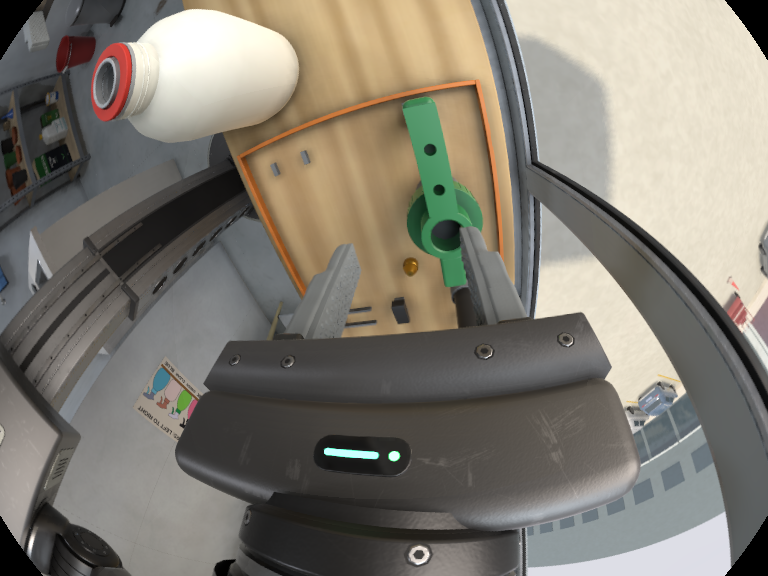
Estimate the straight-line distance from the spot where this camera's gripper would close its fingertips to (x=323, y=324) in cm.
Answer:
7.1

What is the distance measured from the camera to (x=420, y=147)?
0.163 meters

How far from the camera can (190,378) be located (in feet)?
3.366

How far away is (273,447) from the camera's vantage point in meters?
0.047

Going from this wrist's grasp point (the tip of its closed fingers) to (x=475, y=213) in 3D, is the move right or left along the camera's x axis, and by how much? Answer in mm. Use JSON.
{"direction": "right", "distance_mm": 63}

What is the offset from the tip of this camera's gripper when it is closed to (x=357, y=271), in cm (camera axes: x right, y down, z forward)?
(-2.9, 1.2, 0.1)

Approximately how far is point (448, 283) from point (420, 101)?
14.8 cm

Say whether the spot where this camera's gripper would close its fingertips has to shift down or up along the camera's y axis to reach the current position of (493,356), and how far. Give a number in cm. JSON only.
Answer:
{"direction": "down", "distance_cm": 3.7}

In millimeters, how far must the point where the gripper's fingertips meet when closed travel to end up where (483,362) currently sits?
103

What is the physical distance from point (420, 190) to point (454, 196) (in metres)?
0.046

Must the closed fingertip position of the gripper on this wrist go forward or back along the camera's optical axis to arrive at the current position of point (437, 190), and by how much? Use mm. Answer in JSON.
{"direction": "forward", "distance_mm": 41}

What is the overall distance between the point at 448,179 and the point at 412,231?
6.4cm

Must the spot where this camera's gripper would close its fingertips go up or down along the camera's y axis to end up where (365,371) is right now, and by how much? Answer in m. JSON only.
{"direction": "down", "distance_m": 0.041}

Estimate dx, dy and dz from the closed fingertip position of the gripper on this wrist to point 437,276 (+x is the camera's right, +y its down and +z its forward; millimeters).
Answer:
(58, 6, 203)

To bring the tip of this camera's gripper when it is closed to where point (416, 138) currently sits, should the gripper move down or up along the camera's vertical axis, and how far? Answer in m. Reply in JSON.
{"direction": "up", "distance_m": 0.078}

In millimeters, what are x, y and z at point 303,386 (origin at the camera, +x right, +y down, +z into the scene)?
(-20, 24, 60)

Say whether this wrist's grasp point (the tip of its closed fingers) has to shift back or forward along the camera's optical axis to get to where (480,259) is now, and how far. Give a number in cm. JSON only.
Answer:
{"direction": "back", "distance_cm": 4.2}

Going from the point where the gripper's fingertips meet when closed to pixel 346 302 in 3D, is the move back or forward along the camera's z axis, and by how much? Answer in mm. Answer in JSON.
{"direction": "back", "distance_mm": 19}

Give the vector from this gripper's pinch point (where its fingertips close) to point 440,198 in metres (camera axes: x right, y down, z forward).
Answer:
(0.027, -0.043, 0.033)

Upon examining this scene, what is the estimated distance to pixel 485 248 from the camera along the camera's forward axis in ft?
0.385
